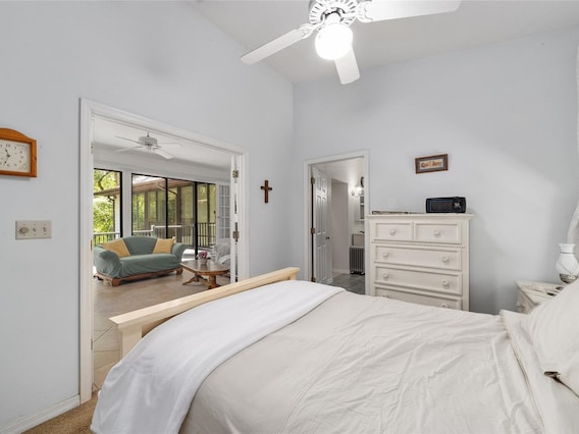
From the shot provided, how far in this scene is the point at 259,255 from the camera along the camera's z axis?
3.16 m

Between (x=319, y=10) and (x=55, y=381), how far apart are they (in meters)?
2.66

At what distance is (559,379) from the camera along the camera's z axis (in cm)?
85

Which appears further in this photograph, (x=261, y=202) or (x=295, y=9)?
(x=261, y=202)

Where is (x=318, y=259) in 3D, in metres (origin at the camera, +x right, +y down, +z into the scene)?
(0.41, 0.62, 3.98)

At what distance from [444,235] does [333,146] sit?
170 centimetres

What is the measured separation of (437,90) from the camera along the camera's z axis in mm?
2960

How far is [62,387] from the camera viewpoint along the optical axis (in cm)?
157

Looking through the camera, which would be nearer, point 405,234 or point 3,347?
point 3,347

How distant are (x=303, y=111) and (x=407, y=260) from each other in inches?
93.3

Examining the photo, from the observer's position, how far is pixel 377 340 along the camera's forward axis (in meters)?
1.11

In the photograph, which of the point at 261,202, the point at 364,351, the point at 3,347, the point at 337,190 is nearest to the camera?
the point at 364,351

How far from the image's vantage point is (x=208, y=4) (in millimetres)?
2335

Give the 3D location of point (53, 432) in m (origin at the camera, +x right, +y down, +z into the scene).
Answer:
(-1.33, 1.21, 1.43)

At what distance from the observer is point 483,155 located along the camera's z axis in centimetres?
274

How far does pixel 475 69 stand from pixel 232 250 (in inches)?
124

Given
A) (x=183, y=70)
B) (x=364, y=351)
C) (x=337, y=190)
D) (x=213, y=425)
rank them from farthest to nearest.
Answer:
(x=337, y=190)
(x=183, y=70)
(x=364, y=351)
(x=213, y=425)

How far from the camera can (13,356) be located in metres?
1.39

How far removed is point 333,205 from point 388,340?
16.6 feet

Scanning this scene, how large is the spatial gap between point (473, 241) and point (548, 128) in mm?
1177

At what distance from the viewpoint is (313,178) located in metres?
3.80

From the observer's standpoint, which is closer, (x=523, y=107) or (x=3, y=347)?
(x=3, y=347)

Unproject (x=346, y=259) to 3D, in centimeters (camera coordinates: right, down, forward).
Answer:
(119, 91, 584)
